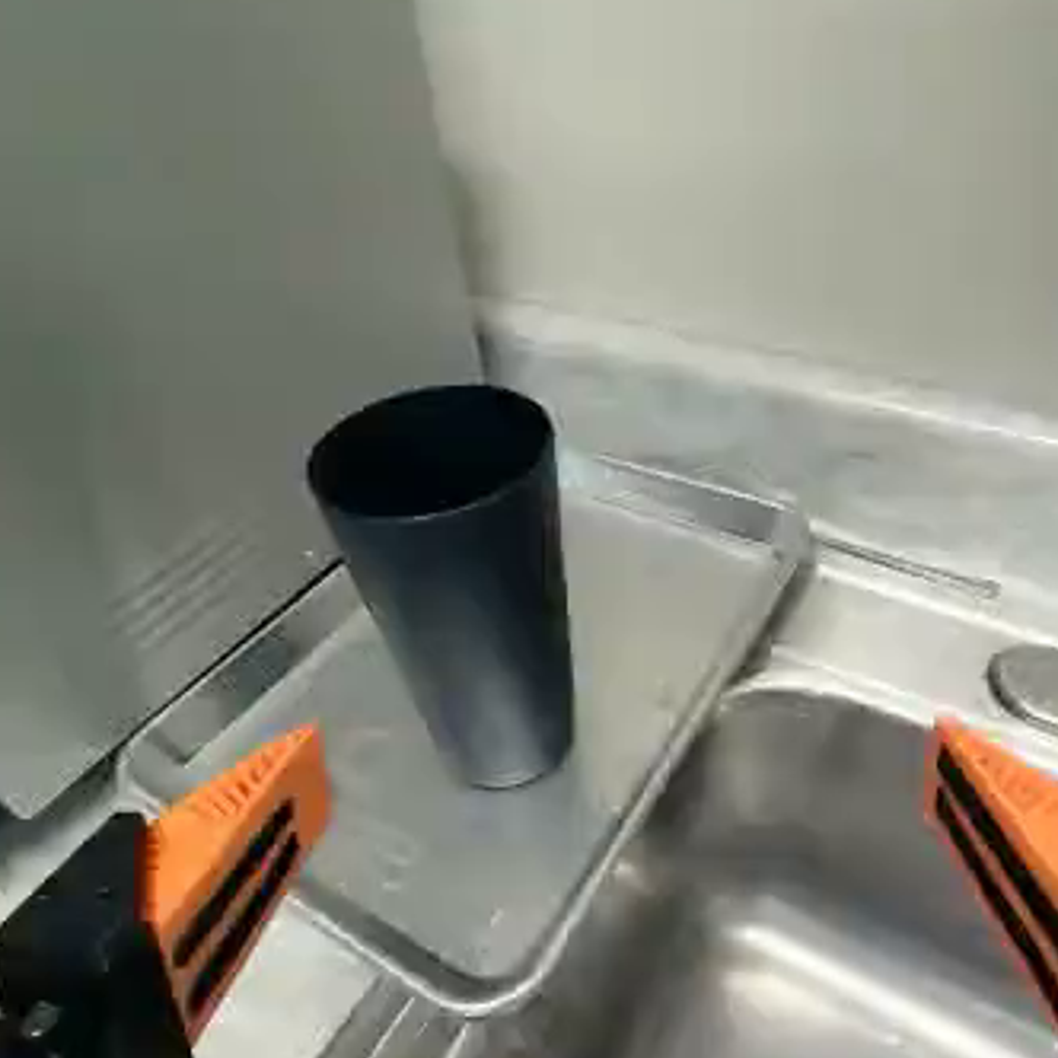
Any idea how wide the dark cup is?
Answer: 2.9 inches
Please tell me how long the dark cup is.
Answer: 6.8 inches
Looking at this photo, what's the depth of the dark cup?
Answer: 12.7 inches
